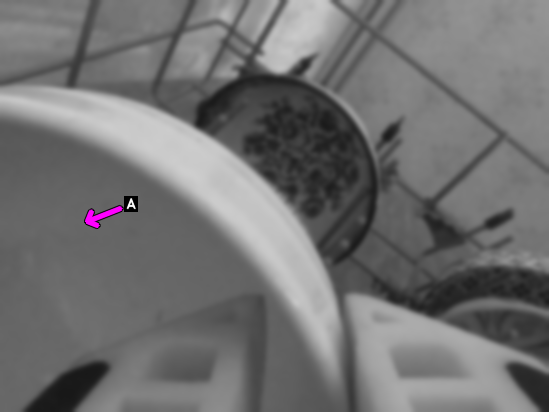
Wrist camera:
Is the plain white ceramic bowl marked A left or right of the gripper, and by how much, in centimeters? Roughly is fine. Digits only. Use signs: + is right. -6
